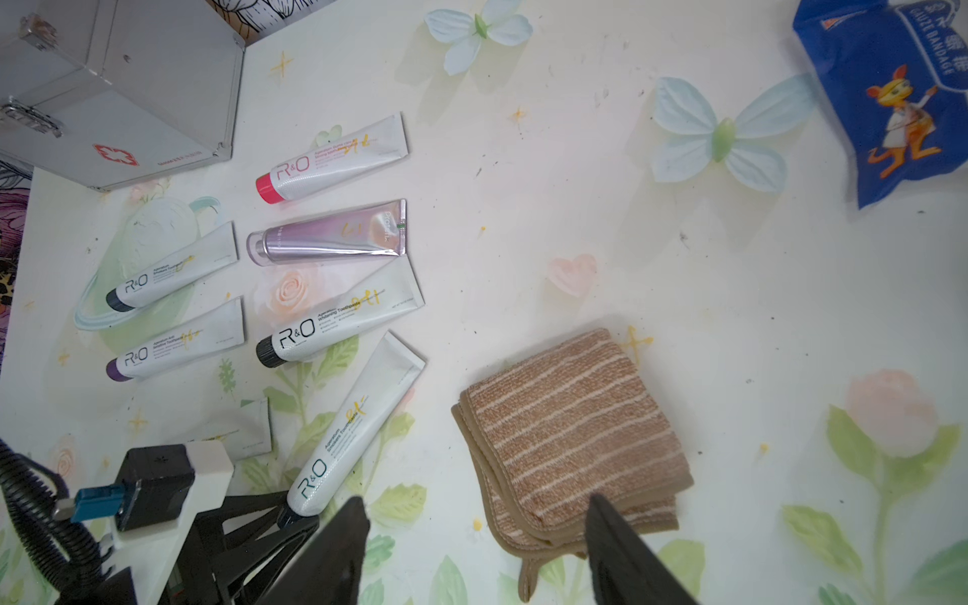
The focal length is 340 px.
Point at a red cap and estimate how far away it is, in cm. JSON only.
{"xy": [263, 183], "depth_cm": 36.1}
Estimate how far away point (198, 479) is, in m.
0.197
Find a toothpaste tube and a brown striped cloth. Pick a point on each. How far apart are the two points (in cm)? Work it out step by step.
Toothpaste tube: pixel (371, 147), depth ≈ 34.5 cm
Brown striped cloth: pixel (566, 429), depth ≈ 23.6 cm
Difference in the image plane ≈ 28.7 cm
Depth difference = 34.5 − 23.6 = 10.9 cm
Straight-line distance = √(difference in the image plane² + depth difference²) = √(28.7² + 10.9²) = 30.7 cm
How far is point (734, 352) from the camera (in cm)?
22.7
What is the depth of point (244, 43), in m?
0.462
